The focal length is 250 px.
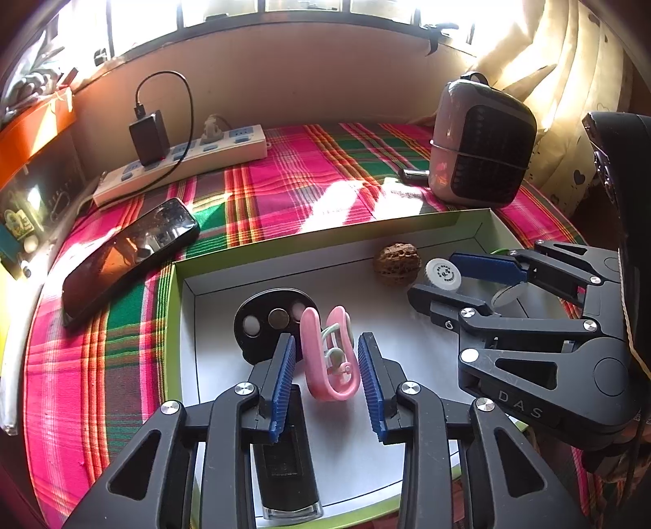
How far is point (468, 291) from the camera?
16.6 cm

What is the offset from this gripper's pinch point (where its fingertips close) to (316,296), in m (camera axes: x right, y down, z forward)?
(-0.005, -0.023, 0.030)

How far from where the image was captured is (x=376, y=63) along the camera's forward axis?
32.1 centimetres

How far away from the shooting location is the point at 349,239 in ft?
0.52

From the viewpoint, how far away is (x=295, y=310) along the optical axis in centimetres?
12.9

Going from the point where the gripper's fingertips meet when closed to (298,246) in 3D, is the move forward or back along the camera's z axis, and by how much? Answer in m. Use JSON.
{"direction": "forward", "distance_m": 0.020}

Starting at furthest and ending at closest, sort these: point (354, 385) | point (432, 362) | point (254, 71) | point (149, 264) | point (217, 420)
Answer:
point (254, 71) > point (149, 264) > point (432, 362) > point (354, 385) > point (217, 420)

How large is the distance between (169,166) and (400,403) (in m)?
0.33

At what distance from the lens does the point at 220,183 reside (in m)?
0.25

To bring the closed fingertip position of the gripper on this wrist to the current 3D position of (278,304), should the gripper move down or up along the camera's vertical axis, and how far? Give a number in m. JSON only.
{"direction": "up", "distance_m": 0.020}

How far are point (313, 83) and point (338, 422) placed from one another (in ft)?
1.53

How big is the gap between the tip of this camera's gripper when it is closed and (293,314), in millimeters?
23

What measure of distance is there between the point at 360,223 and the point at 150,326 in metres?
0.16

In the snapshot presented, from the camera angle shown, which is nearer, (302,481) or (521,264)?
(302,481)

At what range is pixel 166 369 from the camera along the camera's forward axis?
0.302 ft

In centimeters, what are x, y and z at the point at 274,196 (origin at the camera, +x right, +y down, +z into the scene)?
(-5.0, -7.8, 23.0)

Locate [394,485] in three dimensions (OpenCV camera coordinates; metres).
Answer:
(0.035, 0.105, 0.091)

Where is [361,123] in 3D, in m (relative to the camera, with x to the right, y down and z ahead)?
(0.064, -0.277, 0.389)

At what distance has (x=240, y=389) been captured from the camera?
7.7 centimetres

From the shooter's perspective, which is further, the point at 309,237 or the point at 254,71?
the point at 254,71

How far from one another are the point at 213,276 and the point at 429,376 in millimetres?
145

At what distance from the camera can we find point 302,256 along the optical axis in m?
0.16

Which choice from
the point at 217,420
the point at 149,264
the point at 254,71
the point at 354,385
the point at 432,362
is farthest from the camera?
the point at 254,71

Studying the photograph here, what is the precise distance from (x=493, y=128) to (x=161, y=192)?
0.37m

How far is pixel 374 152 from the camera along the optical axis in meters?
0.31

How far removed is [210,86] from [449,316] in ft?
1.51

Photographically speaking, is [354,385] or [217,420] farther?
[354,385]
